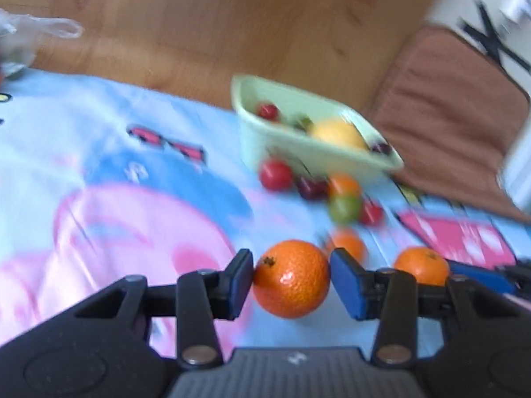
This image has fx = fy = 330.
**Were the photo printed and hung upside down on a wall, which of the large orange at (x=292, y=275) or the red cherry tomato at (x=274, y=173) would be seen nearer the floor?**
the red cherry tomato

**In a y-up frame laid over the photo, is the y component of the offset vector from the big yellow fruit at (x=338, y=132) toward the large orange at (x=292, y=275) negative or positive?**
negative

